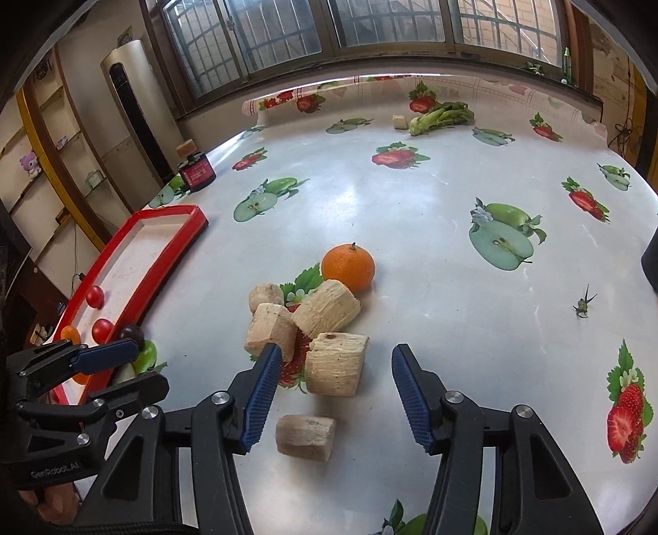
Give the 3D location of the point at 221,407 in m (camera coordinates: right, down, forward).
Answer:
(-0.038, 0.041, 0.071)

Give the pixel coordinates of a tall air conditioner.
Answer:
[131,119]

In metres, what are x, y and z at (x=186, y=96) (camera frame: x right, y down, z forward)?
(-1.204, -1.507, 1.358)

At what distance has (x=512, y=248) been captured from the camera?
169 millimetres

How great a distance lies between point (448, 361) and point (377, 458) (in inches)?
2.66

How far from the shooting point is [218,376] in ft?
0.511

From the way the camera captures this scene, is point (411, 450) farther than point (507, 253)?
No

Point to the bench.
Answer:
(370, 197)

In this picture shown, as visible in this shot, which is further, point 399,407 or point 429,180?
point 429,180

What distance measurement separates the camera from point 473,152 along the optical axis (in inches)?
10.75

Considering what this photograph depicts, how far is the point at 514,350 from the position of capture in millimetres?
123

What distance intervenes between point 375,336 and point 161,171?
6.799 feet

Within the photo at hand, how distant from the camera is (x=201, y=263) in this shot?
9.43 inches

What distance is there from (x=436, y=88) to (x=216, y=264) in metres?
0.521

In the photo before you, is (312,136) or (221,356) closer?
(221,356)

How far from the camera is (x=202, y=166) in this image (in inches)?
14.13

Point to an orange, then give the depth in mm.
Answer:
(348,268), 156 mm

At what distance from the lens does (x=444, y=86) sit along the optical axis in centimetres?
36.2

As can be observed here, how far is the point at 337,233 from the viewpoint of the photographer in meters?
0.219

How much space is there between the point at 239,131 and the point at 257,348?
6.053 feet
